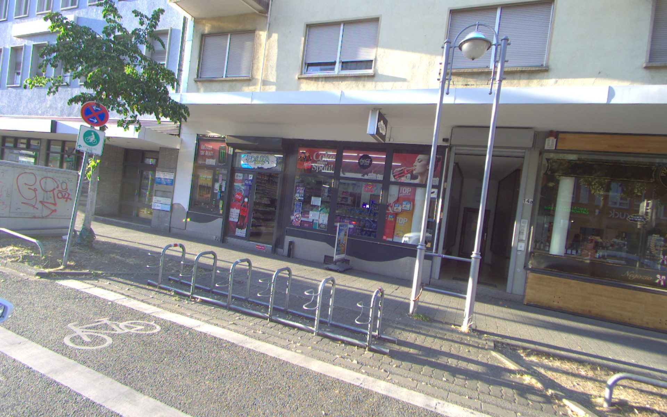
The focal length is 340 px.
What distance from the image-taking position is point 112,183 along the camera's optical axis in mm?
13653

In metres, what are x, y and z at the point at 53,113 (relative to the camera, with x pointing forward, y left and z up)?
(14.32, 11.76, 4.18)

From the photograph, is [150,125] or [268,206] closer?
[150,125]

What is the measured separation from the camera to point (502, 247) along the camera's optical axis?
34.9 ft

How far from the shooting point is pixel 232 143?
10292mm

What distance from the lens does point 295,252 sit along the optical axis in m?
9.71

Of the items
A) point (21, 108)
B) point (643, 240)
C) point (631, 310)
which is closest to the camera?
point (631, 310)

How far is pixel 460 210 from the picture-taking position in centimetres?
1327

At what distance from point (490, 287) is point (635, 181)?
343 centimetres

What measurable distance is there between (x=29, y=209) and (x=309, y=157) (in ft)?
22.4

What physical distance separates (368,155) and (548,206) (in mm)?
6586

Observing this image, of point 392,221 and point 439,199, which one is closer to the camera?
point 439,199

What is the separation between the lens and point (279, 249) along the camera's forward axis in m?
9.94

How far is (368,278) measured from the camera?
819 centimetres

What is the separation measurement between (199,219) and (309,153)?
14.3 feet

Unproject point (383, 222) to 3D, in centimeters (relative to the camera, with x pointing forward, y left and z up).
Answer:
(874, -123, -12)

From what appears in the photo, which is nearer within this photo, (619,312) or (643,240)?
(619,312)

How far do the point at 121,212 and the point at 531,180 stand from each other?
48.1ft

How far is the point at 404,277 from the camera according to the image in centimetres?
848

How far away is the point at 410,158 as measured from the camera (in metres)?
8.52

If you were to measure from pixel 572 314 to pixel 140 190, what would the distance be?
14.6m

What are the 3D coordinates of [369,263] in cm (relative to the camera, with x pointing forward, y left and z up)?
(889, -90, -115)

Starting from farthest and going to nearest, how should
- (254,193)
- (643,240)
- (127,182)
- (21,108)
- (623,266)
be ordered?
(643,240), (21,108), (127,182), (254,193), (623,266)
